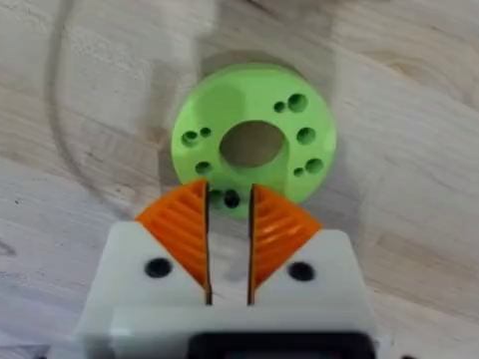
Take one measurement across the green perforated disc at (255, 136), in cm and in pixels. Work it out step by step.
Physical size: about 8.6 cm
Endpoints: (173, 158), (330, 117)
Size in the image = sqrt((330 - 173)^2 + (158 - 117)^2) = 162 px
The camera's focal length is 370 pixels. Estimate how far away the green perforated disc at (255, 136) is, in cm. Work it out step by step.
Depth = focal length * physical size / size in the image = 370 * 8.6 / 162 = 19.6 cm
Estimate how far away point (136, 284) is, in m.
0.13
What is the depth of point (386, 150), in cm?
21.9
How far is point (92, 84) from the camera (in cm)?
20.0
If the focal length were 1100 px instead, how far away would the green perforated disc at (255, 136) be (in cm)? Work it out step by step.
Depth = focal length * physical size / size in the image = 1100 * 8.6 / 162 = 58.4 cm
